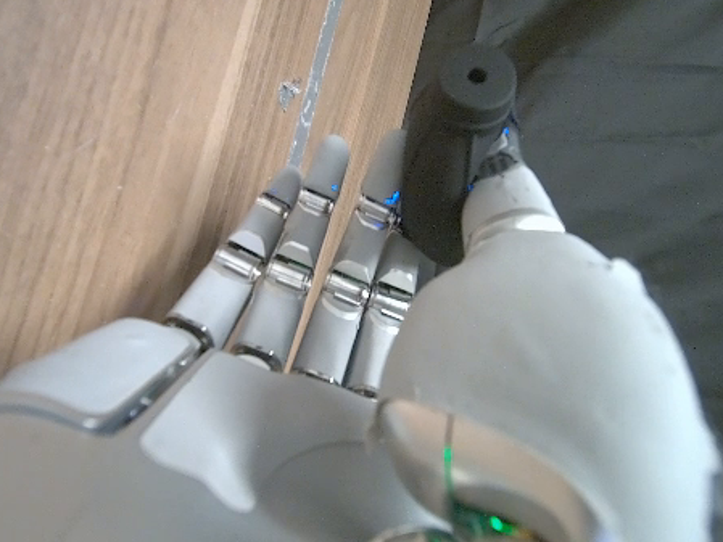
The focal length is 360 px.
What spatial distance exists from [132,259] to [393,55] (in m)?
0.389

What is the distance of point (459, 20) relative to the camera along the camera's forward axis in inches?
21.29

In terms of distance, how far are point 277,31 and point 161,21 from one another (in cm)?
8.5

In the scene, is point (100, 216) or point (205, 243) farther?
point (205, 243)

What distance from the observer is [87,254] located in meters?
0.125

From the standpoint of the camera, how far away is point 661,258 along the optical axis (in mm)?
450

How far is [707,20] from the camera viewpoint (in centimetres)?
47.6

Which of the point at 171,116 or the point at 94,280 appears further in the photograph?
the point at 171,116

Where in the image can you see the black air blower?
[454,142]

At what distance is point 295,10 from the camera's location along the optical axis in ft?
0.729

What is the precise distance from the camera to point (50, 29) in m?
0.104

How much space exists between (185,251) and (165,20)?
0.087 m

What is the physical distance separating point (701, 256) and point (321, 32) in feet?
1.596

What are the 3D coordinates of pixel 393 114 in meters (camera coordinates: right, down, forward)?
(0.041, -0.187, 0.478)

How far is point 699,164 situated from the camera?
1.498ft

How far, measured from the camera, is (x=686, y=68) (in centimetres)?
47.4

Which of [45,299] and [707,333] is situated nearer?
[45,299]

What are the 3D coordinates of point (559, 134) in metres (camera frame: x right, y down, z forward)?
(0.258, -0.164, 0.491)
